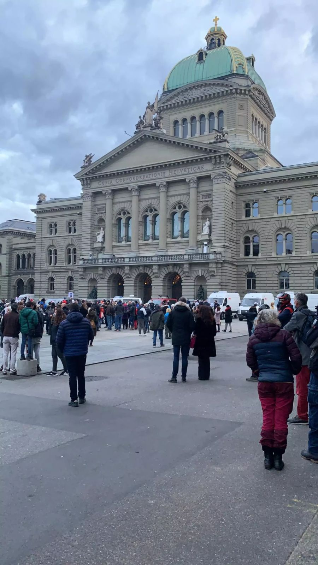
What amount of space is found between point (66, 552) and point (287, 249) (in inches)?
1955

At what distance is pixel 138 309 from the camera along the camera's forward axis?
1094 inches

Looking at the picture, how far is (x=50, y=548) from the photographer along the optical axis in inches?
153

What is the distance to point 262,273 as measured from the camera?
51656mm

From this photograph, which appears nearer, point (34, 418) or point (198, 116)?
point (34, 418)

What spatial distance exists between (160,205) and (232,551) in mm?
51190

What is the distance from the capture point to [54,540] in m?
4.01

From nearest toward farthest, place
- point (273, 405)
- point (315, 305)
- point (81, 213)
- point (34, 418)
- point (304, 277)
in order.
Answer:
1. point (273, 405)
2. point (34, 418)
3. point (315, 305)
4. point (304, 277)
5. point (81, 213)

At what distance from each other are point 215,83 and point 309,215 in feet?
82.7

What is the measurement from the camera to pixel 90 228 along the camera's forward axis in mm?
58844

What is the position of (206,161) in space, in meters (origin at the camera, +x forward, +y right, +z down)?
(50.69, 5.18, -13.30)

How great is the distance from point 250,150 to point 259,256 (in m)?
16.9

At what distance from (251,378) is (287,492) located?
672 cm

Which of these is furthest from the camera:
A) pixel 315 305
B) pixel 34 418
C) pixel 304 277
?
pixel 304 277

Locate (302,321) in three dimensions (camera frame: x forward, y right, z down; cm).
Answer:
(736, 229, 62)

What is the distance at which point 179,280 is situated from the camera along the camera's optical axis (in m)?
53.8

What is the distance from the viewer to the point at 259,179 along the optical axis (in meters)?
51.6

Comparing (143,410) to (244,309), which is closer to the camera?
(143,410)

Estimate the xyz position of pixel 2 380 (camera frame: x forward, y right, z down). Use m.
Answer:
(11.99, -4.07, 2.56)

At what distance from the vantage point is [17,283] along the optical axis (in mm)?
74812

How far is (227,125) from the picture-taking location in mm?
61656

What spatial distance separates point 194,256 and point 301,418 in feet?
140

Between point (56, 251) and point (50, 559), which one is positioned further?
point (56, 251)
